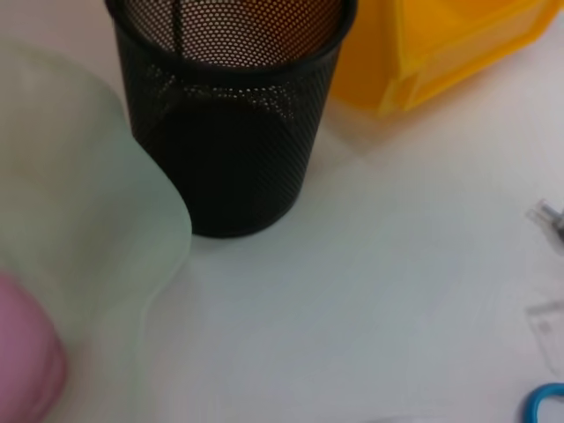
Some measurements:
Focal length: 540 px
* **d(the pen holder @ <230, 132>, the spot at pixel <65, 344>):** 104mm
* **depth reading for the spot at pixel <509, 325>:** 240mm
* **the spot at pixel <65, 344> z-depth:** 207mm
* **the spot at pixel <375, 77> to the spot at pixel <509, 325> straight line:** 125mm
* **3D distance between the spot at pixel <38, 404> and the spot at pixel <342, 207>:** 154mm
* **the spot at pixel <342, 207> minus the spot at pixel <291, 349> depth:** 40mm
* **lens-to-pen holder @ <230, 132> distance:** 187mm
